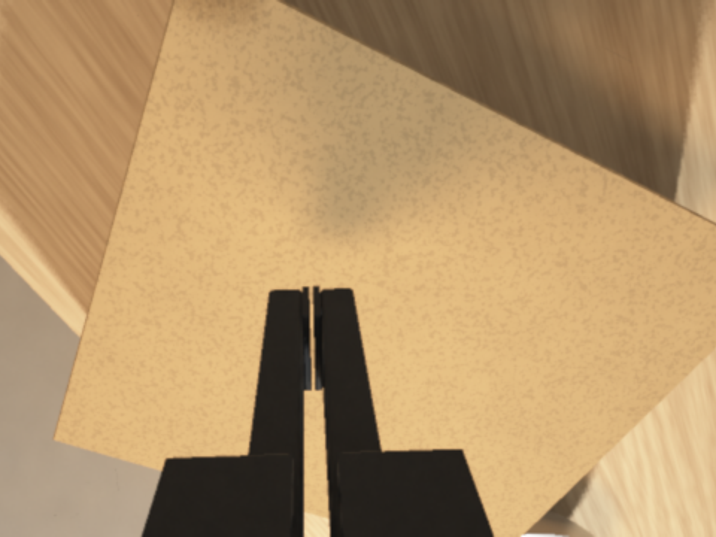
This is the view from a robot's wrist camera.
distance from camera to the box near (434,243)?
17.5 cm from the camera.

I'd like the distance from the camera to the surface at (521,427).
About 22.1 cm.

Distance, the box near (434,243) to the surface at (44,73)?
About 18.5 cm apart.

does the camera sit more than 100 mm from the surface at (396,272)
Yes.

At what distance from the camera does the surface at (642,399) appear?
That's 21.8 cm.

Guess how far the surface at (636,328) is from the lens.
That's 20.0 cm.

